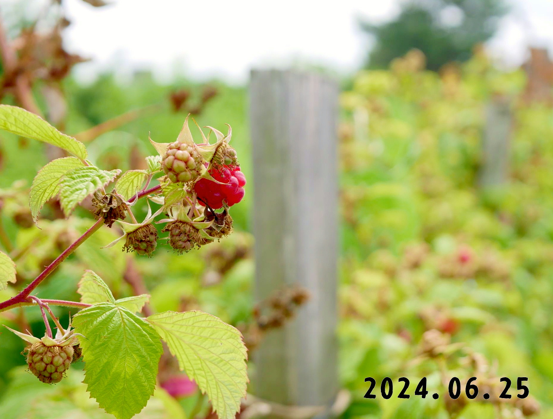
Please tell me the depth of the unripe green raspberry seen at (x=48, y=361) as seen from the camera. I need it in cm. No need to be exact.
26 cm.
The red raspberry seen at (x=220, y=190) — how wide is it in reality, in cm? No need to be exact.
2 cm wide.
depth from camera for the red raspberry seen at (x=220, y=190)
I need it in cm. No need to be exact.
27 cm or so.
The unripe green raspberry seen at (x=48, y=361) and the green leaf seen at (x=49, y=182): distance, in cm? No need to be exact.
6 cm or so.
